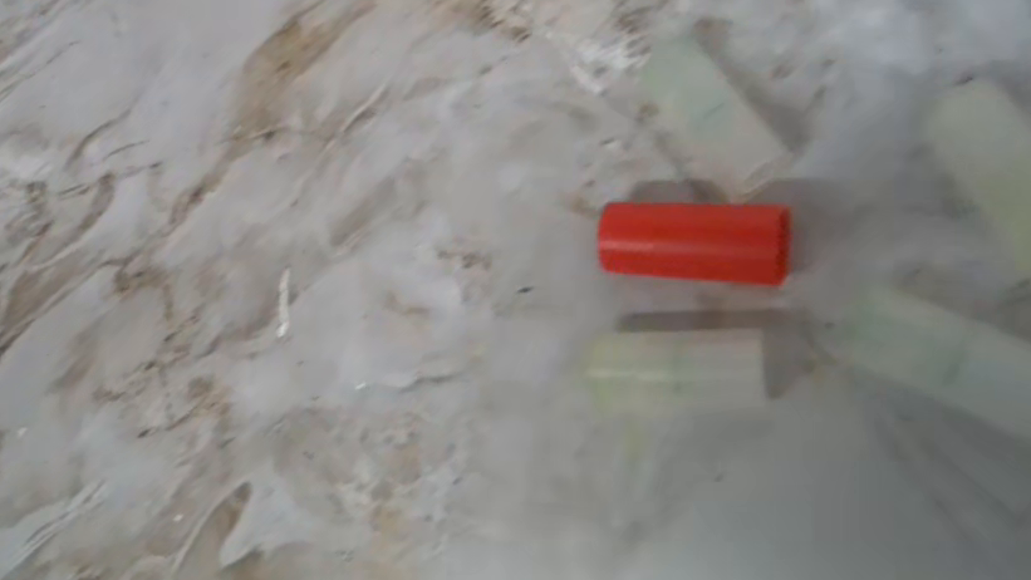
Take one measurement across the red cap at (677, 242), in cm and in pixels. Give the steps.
True size ≈ 3.9 cm
Edge pixels: (598, 241), (788, 245)
Size in pixels = √((788 - 598)² + (245 - 241)²) = 190 px
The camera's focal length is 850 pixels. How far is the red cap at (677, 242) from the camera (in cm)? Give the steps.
Distance from the camera = focal length × true size / size in pixels = 850 × 3.9 / 190 = 17.4 cm
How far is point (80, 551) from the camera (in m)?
0.26
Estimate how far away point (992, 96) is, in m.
0.17
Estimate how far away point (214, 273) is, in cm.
25.7
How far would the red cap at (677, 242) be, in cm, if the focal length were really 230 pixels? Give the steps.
Distance from the camera = focal length × true size / size in pixels = 230 × 3.9 / 190 = 4.7 cm
